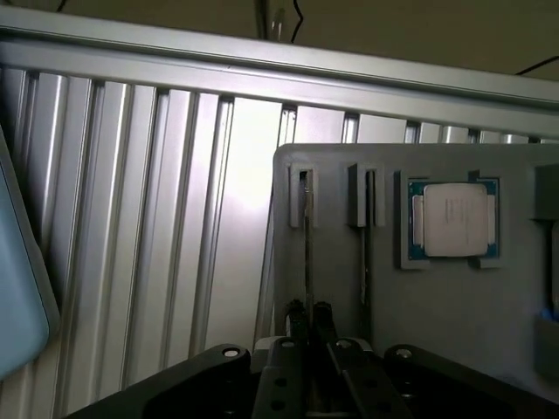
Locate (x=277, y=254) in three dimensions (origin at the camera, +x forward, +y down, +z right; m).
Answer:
(0.206, 0.024, -0.001)

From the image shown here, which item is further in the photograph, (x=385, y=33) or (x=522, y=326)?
(x=385, y=33)

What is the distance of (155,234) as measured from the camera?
211 millimetres

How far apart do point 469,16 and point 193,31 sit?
120.3 cm

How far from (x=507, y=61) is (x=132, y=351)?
131.9 cm

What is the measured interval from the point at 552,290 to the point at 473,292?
0.050 metres

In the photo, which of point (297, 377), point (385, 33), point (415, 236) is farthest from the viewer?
point (385, 33)

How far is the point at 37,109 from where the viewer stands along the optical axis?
20.8cm

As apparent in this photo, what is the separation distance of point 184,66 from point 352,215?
0.139 metres

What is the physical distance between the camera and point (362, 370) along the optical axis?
0.293 feet

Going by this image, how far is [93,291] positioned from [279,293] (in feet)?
0.376

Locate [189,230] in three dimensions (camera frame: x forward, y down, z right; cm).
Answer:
(21.2, 1.1, -5.5)

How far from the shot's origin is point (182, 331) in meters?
0.212

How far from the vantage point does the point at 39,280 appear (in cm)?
18.0

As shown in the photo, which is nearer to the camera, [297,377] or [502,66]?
[297,377]

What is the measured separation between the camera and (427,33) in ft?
3.511

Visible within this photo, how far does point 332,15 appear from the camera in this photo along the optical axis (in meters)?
1.056

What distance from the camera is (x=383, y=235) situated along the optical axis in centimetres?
20.4

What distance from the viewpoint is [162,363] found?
0.695 feet

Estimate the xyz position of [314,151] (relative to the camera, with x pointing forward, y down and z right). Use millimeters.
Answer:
(205, -37, 21)

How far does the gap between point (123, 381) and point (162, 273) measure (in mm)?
71

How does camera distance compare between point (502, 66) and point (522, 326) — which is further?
point (502, 66)

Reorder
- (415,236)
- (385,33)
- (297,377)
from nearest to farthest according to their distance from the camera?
(297,377)
(415,236)
(385,33)
